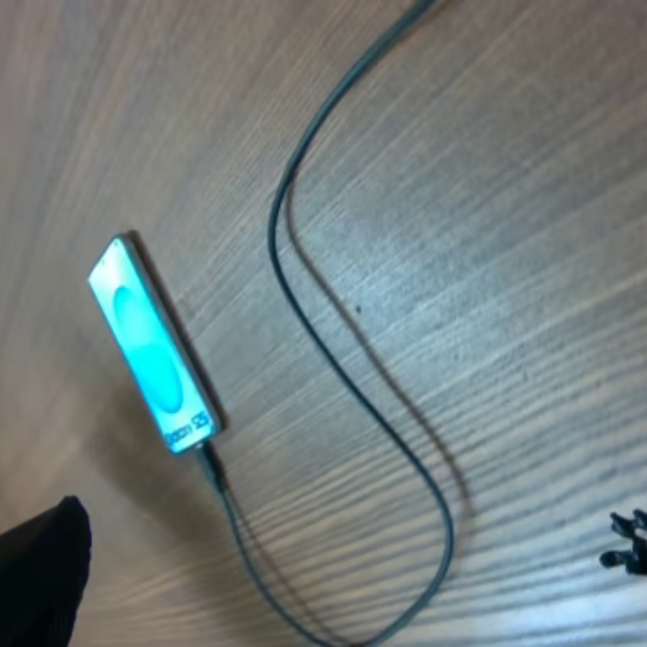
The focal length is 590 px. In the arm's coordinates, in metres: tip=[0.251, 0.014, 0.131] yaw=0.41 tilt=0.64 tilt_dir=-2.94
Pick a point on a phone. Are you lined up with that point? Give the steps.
Phone: at (144, 329)
Spot straight below the gripper: (614, 324)
Error right in the picture ~ -0.289 m
Error up in the picture ~ -0.059 m
Picture right, in the arm's axes = (cos(yaw), sin(yaw)) = (cos(0.41), sin(0.41)) = (0.917, 0.399)
Picture up, in the arm's axes = (-sin(yaw), cos(yaw)) = (-0.399, 0.917)
Move = error right * picture right + error up * picture up = -0.289 * (0.917, 0.399) + (-0.059) * (-0.399, 0.917) = (-0.241, -0.169) m
New position = tip + move = (0.251, 0.014) + (-0.241, -0.169) = (0.010, -0.155) m
Distance to move = sqrt((-0.241)**2 + (-0.169)**2) = 0.294 m
Lined up (within 0.02 m)? 0.294 >= 0.02, so no
